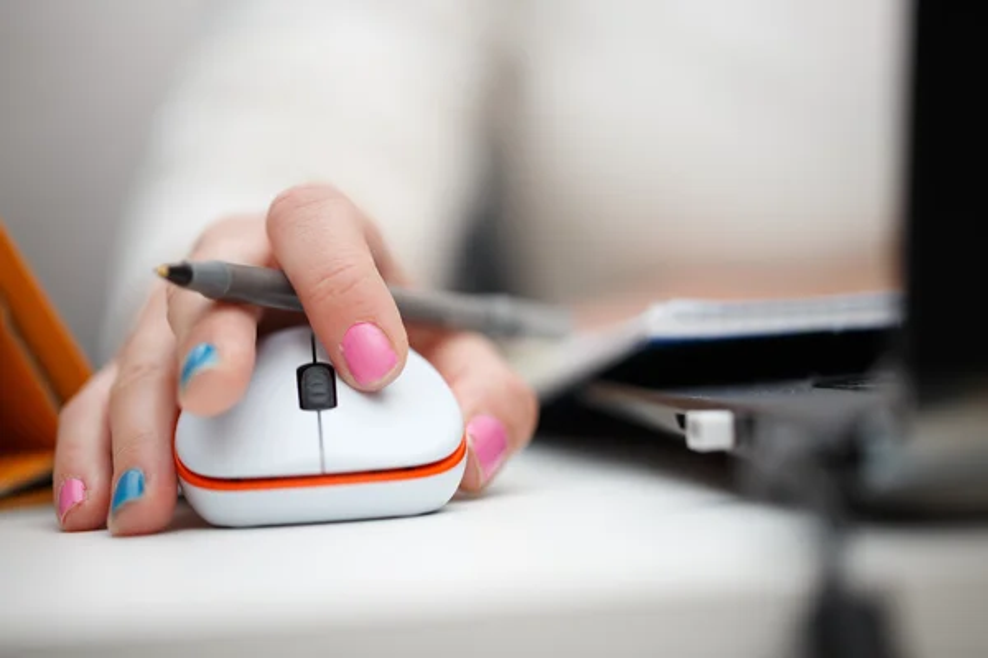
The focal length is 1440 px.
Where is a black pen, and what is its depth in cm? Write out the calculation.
Pixel: (407, 300)
Opposite edges: (157, 270), (568, 326)
Size in the image = √((568 - 157)² + (326 - 270)²) = 415 px
Physical size ≈ 10.1 cm
Depth = focal length × physical size / size in the image = 1440 × 10.1 / 415 = 35.0 cm
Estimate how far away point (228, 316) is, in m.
0.291
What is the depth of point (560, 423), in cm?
40.8
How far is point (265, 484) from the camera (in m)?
0.279
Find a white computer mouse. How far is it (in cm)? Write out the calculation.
Pixel: (323, 444)
Opposite edges: (175, 454), (461, 435)
Size in the image = √((461 - 175)² + (454 - 435)²) = 287 px
Physical size ≈ 5.7 cm
Depth = focal length × physical size / size in the image = 1440 × 5.7 / 287 = 28.6 cm
